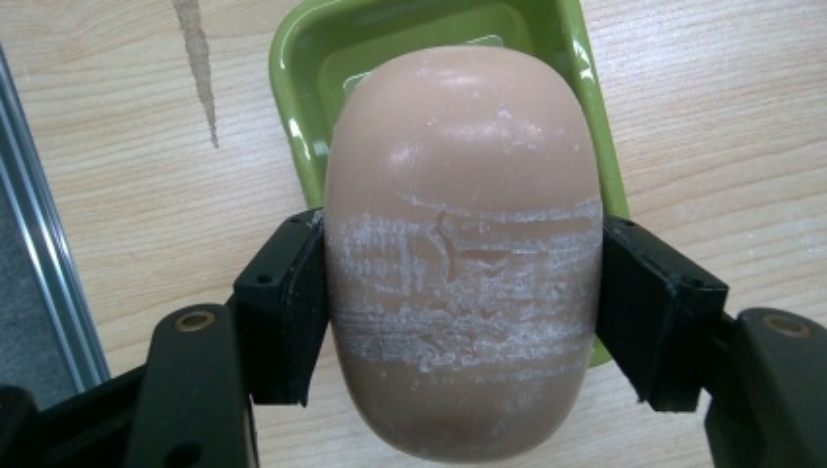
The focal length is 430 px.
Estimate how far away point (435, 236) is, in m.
0.070
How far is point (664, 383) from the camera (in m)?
0.072
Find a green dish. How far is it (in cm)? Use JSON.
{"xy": [340, 36], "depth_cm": 13.2}
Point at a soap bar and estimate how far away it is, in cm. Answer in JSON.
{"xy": [463, 207], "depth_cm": 6.9}
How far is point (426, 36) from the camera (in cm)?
13.9
